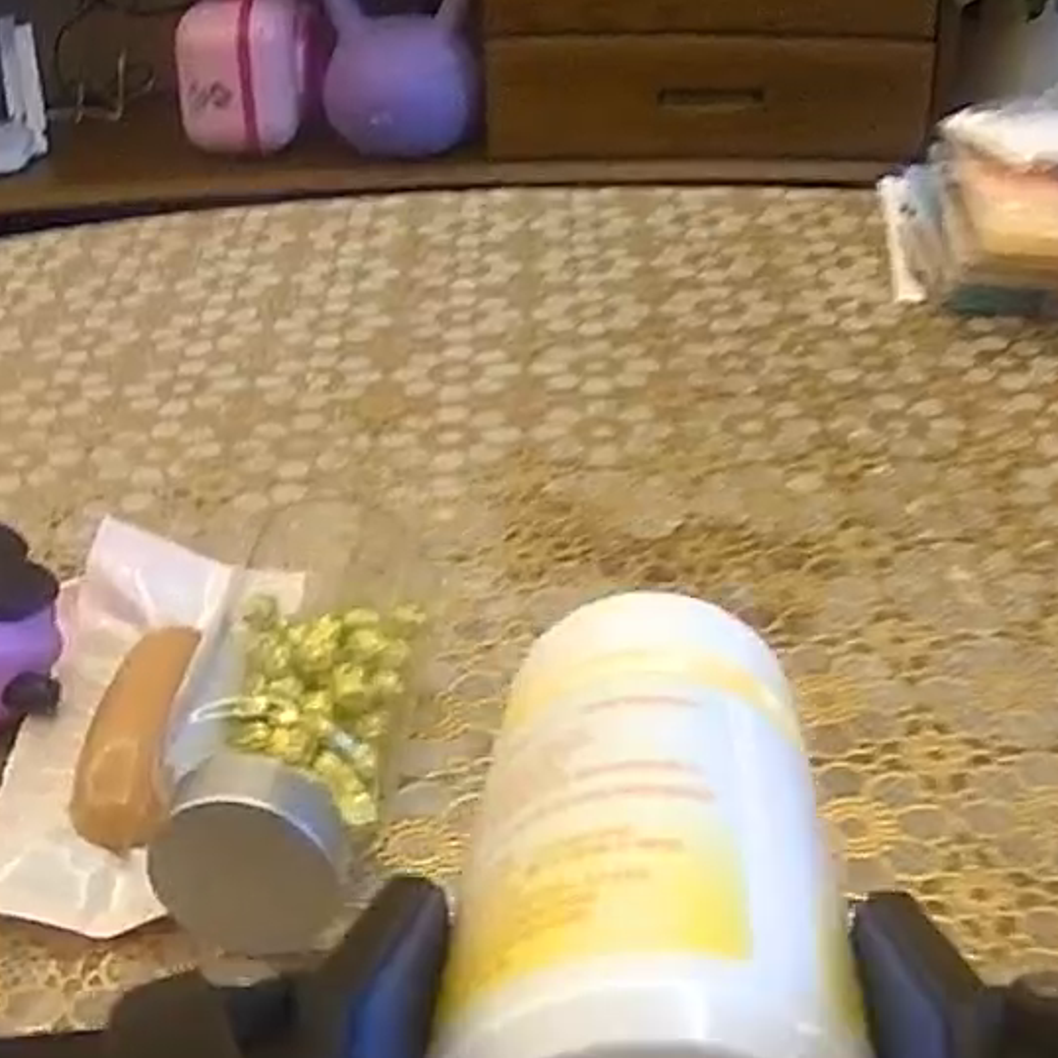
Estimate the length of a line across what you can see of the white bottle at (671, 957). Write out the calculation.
Physical size ≈ 3.3 cm
Opposite edges: (451, 957), (848, 957)
Apparent size = 848 - 451 = 397 px
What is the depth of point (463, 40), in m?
1.560
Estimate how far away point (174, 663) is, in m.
0.344
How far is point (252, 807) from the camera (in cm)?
27.0
